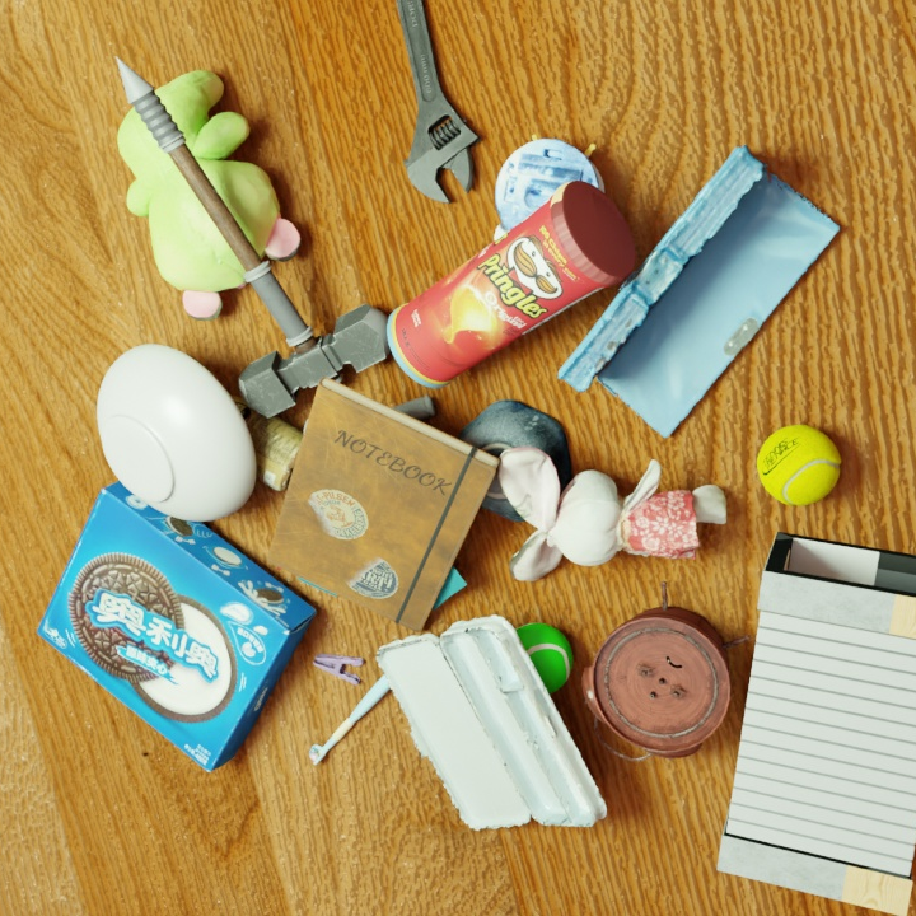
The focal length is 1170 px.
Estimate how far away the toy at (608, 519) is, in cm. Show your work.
Edge pixels: (523, 519), (721, 488)
True span across the line of sight ≈ 17.1 cm
Apparent span = sqrt((721 - 523)^2 + (519 - 488)^2) = 200 px
Depth = focal length * true span / apparent span = 1170 * 17.1 / 200 = 100.0 cm
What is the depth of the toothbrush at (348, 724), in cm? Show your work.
Edge pixels: (388, 682), (310, 760)
True span across the line of sight ≈ 10.8 cm
Apparent span = sqrt((388 - 310)^2 + (760 - 682)^2) = 110 px
Depth = focal length * true span / apparent span = 1170 * 10.8 / 110 = 114.9 cm
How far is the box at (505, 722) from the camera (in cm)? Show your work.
Edge pixels: (458, 621), (568, 827)
True span across the line of sight ≈ 21.1 cm
Apparent span = sqrt((568 - 458)^2 + (827 - 621)^2) = 234 px
Depth = focal length * true span / apparent span = 1170 * 21.1 / 234 = 105.5 cm
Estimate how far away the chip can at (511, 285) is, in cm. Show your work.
Edge pixels: (403, 372), (620, 211)
True span across the line of sight ≈ 22.2 cm
Apparent span = sqrt((620 - 403)^2 + (372 - 211)^2) = 270 px
Depth = focal length * true span / apparent span = 1170 * 22.2 / 270 = 96.2 cm
